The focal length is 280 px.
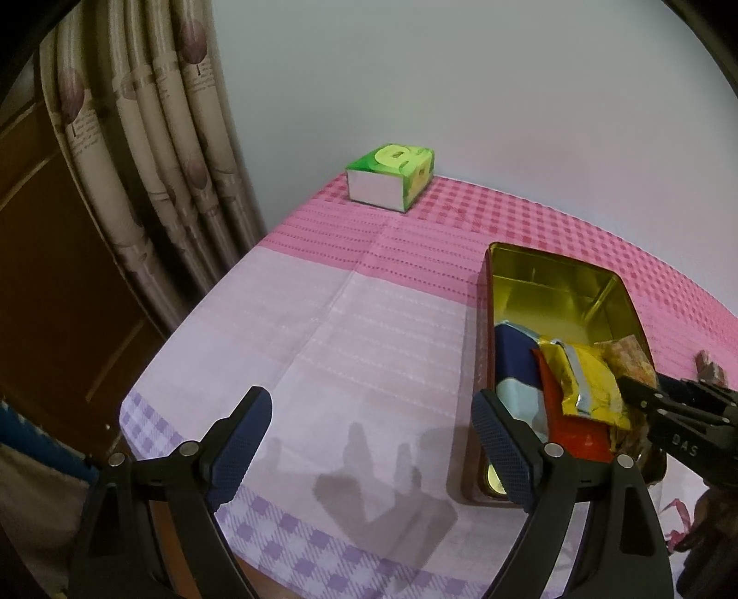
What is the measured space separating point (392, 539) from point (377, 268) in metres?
0.27

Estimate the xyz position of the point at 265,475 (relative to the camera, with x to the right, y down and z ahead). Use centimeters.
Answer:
(-7.9, 12.4, 17.8)

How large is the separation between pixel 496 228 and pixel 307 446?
35.7 cm

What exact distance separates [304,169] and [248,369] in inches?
20.87

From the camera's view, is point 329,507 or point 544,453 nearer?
point 544,453

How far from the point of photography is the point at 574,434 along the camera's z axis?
13.4 cm

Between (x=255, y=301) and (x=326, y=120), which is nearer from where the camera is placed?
(x=255, y=301)

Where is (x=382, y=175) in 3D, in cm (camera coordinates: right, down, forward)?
(1.8, -18.8, 36.0)

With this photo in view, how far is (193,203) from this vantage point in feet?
1.96

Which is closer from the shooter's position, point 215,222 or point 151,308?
point 151,308

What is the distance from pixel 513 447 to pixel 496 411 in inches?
0.72

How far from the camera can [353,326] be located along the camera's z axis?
0.872 ft

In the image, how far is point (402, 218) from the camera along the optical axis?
38.0 cm

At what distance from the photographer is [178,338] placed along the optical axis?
10.28 inches

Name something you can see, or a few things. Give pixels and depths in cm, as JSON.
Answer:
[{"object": "pink tablecloth", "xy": [323, 322], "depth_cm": 27.0}, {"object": "tissue box", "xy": [391, 178], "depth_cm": 35.8}, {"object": "gold tin", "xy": [561, 295], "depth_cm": 27.4}]

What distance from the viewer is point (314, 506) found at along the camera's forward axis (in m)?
0.16

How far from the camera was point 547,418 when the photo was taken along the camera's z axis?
15.5cm

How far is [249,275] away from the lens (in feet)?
1.04
